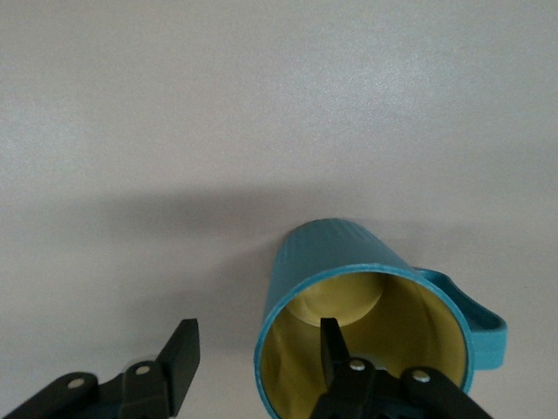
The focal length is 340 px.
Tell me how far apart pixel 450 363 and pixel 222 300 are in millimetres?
136

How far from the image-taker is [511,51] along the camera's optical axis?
7.42 inches

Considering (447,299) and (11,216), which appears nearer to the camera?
(447,299)

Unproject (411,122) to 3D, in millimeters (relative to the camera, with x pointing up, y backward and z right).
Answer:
(52, -197, 77)

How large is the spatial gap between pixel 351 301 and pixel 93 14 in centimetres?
22.8

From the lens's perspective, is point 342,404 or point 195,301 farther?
point 195,301

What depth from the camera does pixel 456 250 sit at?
209 mm

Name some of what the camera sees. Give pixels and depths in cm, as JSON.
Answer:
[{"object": "cup", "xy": [331, 261], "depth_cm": 12.7}]

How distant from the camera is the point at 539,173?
20.0 centimetres

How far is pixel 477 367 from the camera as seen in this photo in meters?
0.137

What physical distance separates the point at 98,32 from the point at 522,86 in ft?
0.806

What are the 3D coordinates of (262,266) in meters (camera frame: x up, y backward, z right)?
(-0.035, -0.214, -0.012)

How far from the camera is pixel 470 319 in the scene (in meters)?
0.148

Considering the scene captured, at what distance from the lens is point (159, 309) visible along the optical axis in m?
0.221

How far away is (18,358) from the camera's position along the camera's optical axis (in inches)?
9.04

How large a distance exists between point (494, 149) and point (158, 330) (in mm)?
240

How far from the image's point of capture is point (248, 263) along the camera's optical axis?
214 mm

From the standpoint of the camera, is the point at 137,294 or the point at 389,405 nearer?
the point at 389,405
